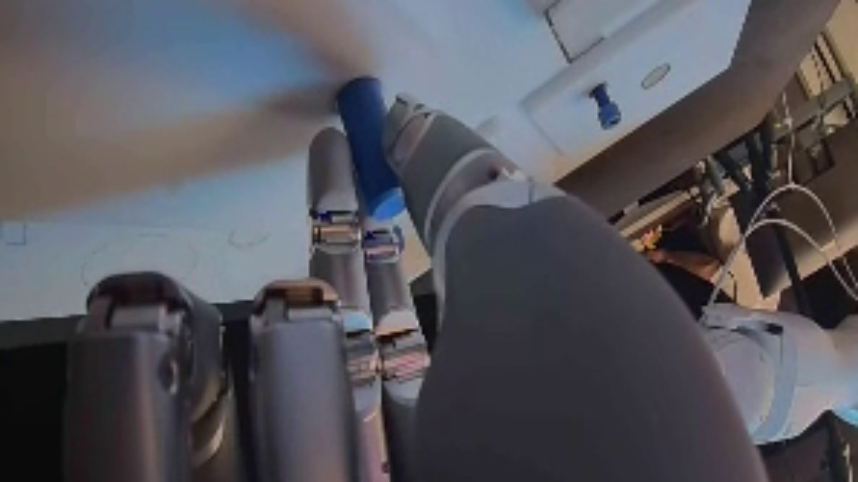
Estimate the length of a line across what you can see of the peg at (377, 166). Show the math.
Actual size ≈ 4.2 cm
Edge pixels: (355, 82), (390, 216)
Size in the image = √((390 - 355)² + (216 - 82)²) = 138 px
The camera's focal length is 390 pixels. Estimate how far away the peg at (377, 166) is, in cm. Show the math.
Depth = focal length · actual size / size in the image = 390 · 4.2 / 138 = 11.9 cm
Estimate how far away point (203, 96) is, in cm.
10.9
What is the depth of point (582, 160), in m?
0.334
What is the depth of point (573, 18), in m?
0.126
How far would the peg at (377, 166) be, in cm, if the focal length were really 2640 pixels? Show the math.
Depth = focal length · actual size / size in the image = 2640 · 4.2 / 138 = 80.3 cm
